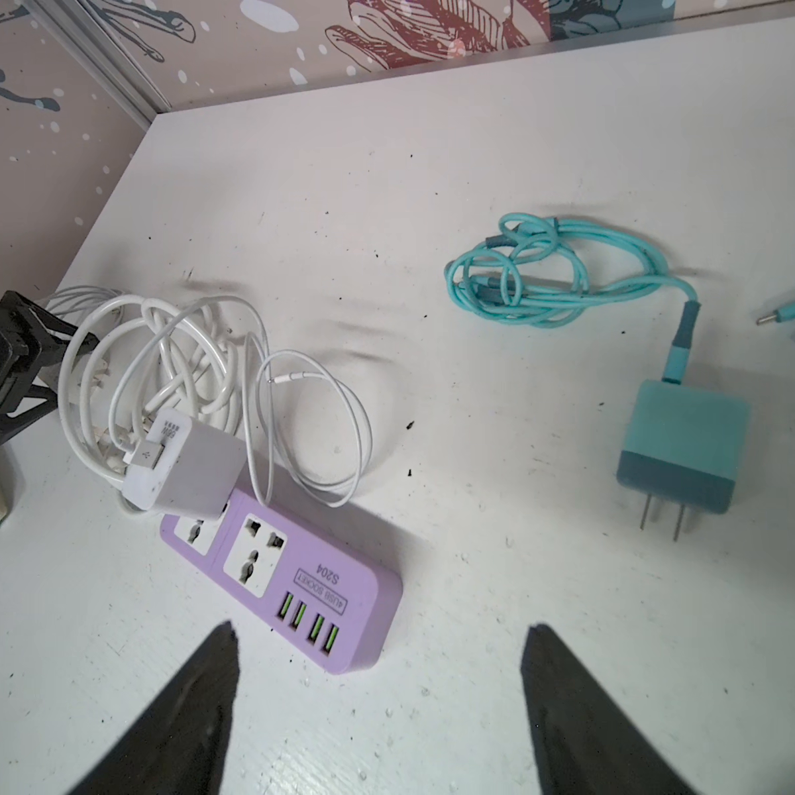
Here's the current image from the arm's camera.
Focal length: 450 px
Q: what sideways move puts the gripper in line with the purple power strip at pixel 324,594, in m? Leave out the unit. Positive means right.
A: -0.030
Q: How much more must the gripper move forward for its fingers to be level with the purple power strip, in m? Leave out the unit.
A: 0.098
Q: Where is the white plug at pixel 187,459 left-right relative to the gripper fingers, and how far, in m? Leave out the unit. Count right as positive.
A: -0.105
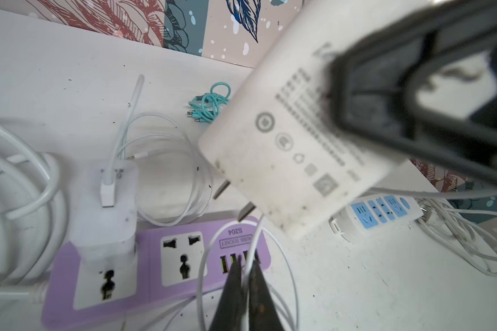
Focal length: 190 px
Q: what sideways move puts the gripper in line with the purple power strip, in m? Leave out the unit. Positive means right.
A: -0.106
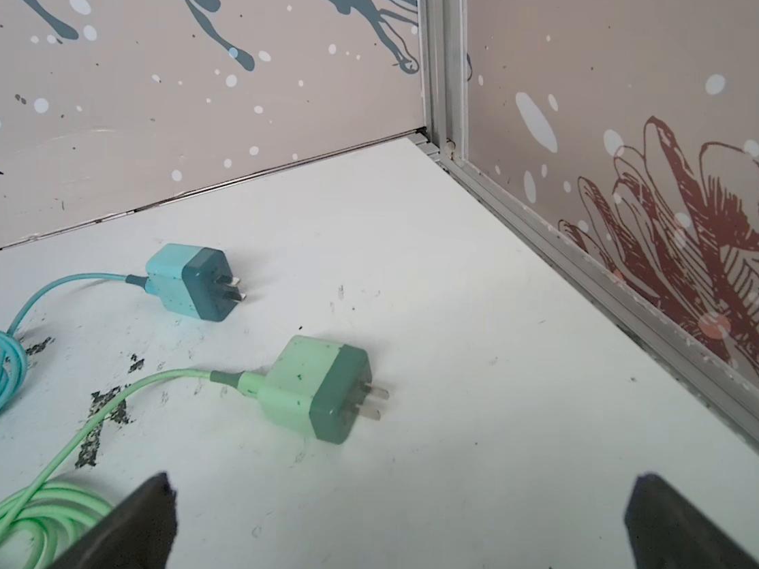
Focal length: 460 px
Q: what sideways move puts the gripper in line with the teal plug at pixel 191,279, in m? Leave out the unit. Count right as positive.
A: -0.131
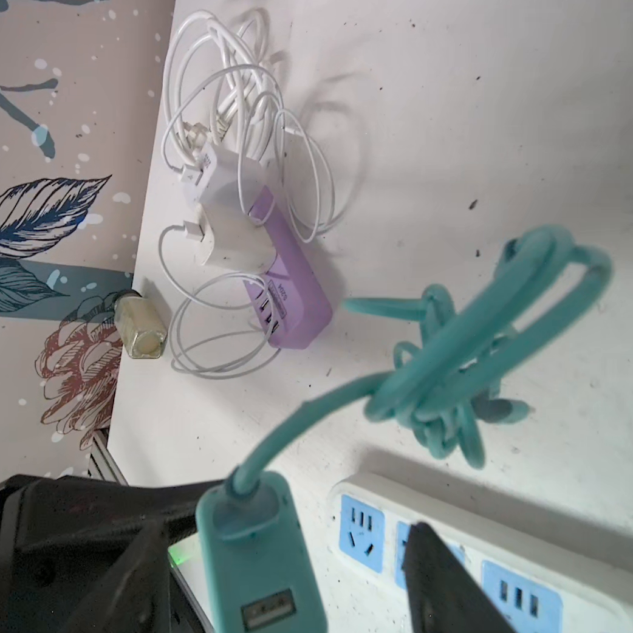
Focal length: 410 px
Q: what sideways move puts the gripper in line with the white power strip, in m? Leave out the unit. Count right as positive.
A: 0.127
